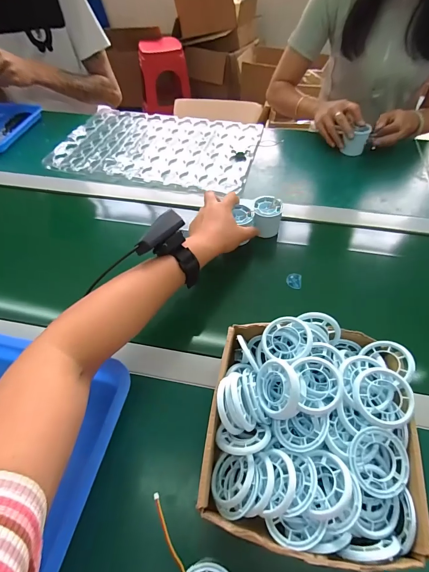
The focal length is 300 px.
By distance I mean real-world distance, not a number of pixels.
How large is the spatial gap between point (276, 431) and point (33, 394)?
0.232 metres

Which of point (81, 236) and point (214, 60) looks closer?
point (81, 236)

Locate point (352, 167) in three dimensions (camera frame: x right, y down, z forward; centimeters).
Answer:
(32.0, -27.3, 70.0)

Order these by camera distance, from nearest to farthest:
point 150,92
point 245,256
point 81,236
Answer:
point 245,256 < point 81,236 < point 150,92

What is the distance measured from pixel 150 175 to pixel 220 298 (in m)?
0.315

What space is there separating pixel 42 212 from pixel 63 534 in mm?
1679

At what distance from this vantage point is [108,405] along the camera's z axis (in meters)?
0.349

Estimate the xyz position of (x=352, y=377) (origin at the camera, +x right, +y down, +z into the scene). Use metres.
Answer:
(0.144, 0.096, 0.310)

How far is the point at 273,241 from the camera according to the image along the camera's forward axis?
57.5cm

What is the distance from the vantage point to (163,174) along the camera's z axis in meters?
0.657

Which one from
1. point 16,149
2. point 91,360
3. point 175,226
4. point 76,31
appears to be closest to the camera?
point 91,360

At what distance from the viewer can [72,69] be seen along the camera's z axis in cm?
92.1

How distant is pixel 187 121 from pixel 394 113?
1.591 feet

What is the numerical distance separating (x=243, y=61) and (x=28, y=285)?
1842 mm

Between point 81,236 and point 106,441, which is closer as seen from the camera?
point 106,441

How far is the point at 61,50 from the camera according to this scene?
0.889 meters

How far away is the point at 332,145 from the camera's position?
706 mm

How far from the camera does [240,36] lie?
1.981 m

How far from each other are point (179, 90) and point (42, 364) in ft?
7.448

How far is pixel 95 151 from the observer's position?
2.380 feet

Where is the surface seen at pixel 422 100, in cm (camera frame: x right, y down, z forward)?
(55.5, -49.3, 80.9)

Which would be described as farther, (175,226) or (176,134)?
(176,134)

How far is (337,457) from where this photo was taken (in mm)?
275
